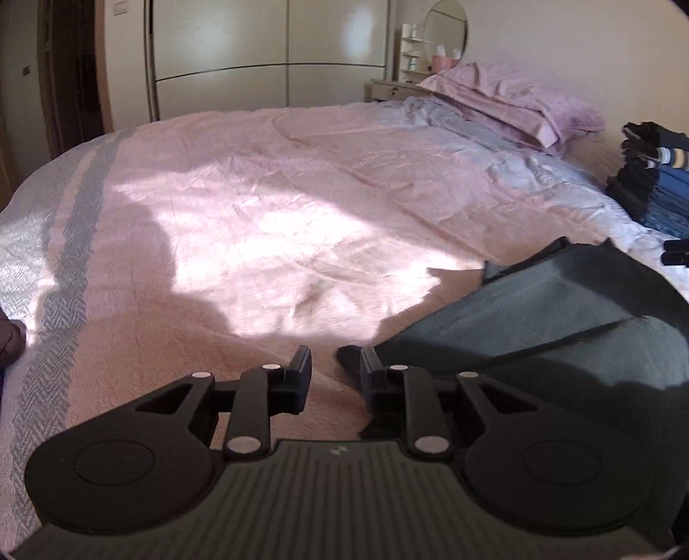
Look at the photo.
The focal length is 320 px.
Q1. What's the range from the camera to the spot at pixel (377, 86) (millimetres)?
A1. About 2043 millimetres

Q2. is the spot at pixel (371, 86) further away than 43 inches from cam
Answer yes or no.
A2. Yes

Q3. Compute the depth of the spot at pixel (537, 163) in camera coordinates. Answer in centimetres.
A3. About 81.8 centimetres

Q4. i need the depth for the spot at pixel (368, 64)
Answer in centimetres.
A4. About 208.0 centimetres

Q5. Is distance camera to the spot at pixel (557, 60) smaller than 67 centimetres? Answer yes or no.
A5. No

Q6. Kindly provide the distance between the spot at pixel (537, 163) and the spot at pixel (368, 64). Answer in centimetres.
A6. About 183.7 centimetres

